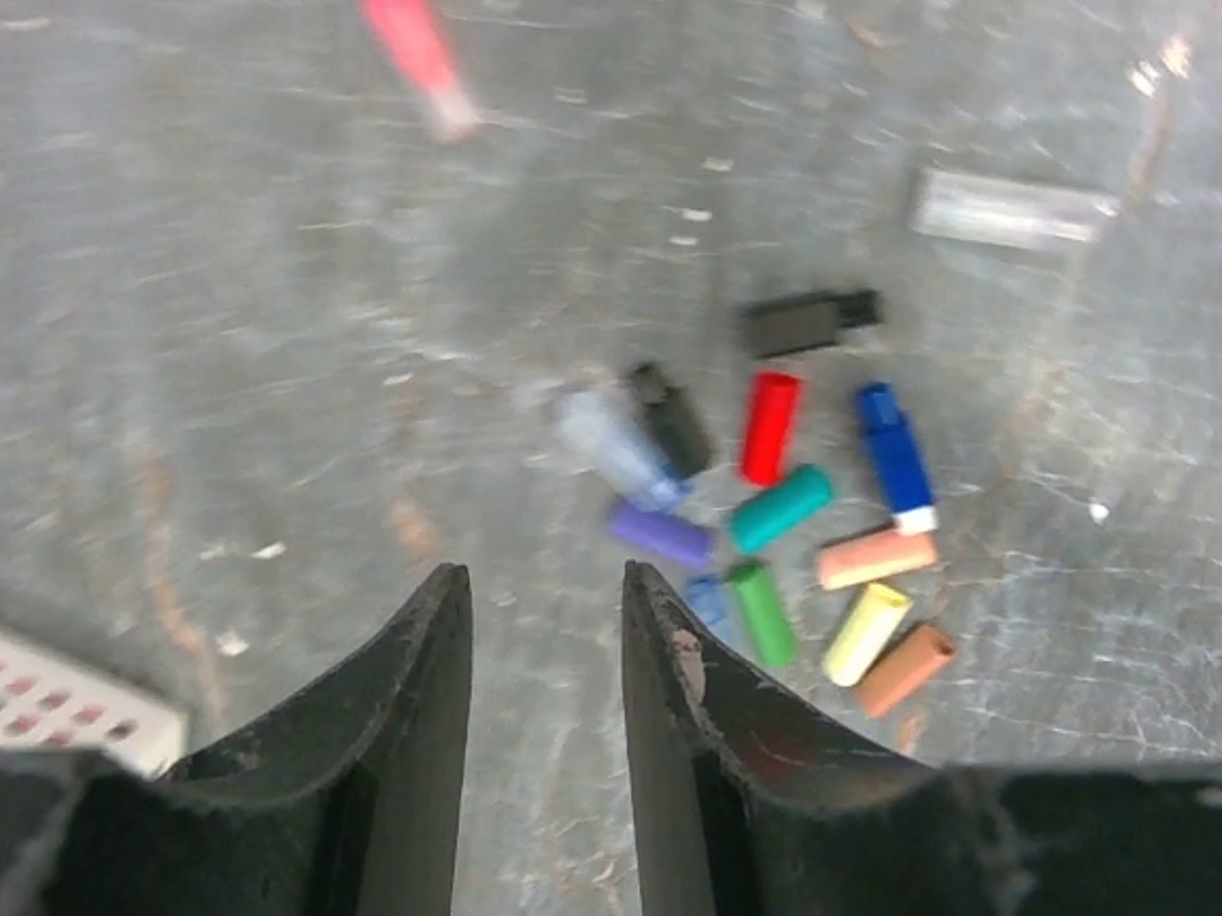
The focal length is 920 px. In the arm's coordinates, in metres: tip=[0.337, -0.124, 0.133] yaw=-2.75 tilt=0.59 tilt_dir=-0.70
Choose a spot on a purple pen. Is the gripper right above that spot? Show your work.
Purple pen: pixel (657, 532)
Where the gripper would land: (674, 383)
Offset right in the picture ≈ -0.002 m
Offset up in the picture ≈ -0.045 m
Picture right, in the arm's axes = (cos(yaw), sin(yaw)) = (cos(-2.75), sin(-2.75)) = (-0.924, -0.382)
Picture up, in the arm's axes = (-sin(yaw), cos(yaw)) = (0.382, -0.924)
Move = offset right × picture right + offset up × picture up = -0.002 × (-0.924, -0.382) + (-0.045) × (0.382, -0.924) = (-0.015, 0.042) m
New position = tip + move = (0.337, -0.124) + (-0.015, 0.042) = (0.322, -0.082) m
Distance to move = √((-0.015)² + 0.042²) = 0.045 m
Lined up (within 0.02 m)? 0.045 ≥ 0.02, so no
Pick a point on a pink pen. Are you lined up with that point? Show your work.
Pink pen: pixel (394, 5)
Where the gripper would land: (674, 383)
Offset right in the picture ≈ -0.076 m
Offset up in the picture ≈ 0.097 m
Picture right, in the arm's axes = (cos(yaw), sin(yaw)) = (cos(-2.75), sin(-2.75)) = (-0.924, -0.382)
Picture up, in the arm's axes = (-sin(yaw), cos(yaw)) = (0.382, -0.924)
Move = offset right × picture right + offset up × picture up = -0.076 × (-0.924, -0.382) + 0.097 × (0.382, -0.924) = (0.107, -0.061) m
New position = tip + move = (0.337, -0.124) + (0.107, -0.061) = (0.444, -0.185) m
Distance to move = √(0.107² + (-0.061)²) = 0.123 m
Lined up (within 0.02 m)? 0.123 ≥ 0.02, so no
